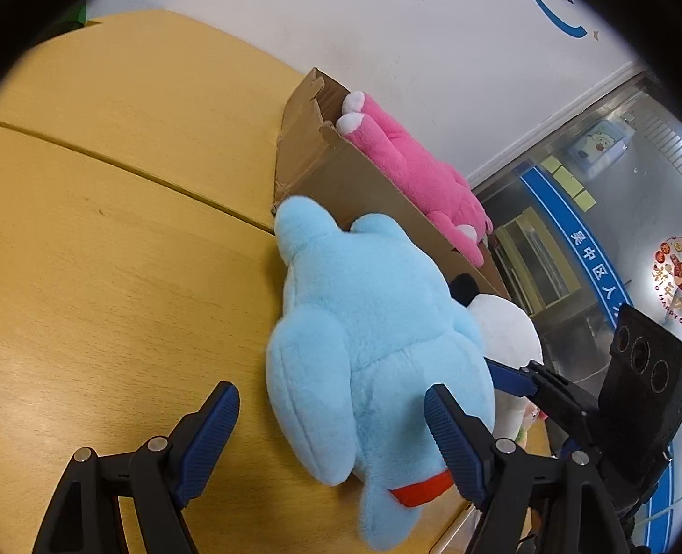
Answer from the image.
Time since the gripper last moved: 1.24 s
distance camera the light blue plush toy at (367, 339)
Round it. roughly 5 inches
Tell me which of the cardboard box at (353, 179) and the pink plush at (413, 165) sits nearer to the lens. the cardboard box
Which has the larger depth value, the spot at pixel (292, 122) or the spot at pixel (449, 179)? the spot at pixel (449, 179)
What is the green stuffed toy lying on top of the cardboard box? The stuffed toy on the cardboard box is pink, not green.
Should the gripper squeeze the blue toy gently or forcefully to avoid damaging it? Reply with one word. Gently
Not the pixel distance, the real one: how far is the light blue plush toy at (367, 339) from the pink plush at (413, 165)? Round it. roughly 14 inches
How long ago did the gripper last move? 1.24 s ago
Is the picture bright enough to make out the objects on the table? Yes, the scene is well lit and the objects are easy to see.
